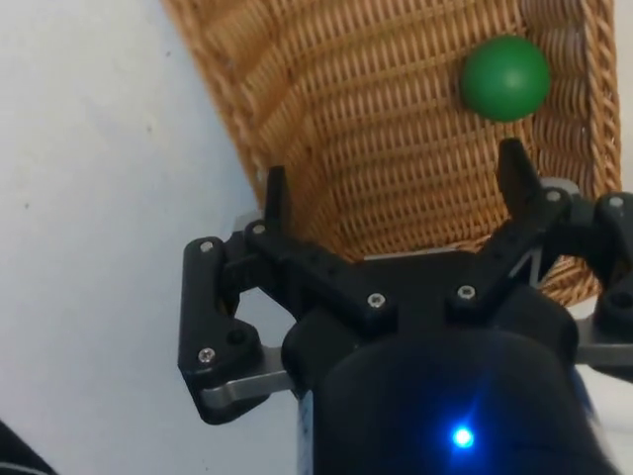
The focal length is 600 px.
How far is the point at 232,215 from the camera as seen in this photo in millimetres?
417

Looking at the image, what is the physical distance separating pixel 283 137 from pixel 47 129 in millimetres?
159

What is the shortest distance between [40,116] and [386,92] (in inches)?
8.49

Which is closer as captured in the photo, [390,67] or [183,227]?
[390,67]

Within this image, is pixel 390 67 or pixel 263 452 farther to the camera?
pixel 263 452

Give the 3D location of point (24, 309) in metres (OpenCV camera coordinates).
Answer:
(-0.234, 0.049, 0.483)

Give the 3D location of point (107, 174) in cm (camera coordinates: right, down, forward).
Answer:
(-14.1, -4.9, 40.3)

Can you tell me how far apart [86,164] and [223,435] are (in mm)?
298

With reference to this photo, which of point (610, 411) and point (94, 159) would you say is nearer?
point (94, 159)

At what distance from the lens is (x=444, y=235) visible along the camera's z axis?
15.87 inches

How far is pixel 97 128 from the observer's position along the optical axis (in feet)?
1.255

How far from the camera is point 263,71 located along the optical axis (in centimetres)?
31.9

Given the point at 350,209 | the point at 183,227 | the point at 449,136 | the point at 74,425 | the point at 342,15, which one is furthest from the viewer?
the point at 74,425

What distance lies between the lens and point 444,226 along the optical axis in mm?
399

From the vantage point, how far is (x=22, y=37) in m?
0.349

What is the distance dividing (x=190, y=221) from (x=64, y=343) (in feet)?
0.582

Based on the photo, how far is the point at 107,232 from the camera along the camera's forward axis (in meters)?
0.432

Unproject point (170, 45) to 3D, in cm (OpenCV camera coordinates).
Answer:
(-8.5, -11.6, 34.7)

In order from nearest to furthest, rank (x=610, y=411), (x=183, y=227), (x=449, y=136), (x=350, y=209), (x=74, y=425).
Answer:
(x=449, y=136) → (x=350, y=209) → (x=183, y=227) → (x=610, y=411) → (x=74, y=425)

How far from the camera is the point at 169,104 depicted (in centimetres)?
36.9

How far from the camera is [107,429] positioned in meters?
0.577

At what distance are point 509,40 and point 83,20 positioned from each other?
23.4cm

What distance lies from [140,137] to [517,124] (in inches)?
9.13
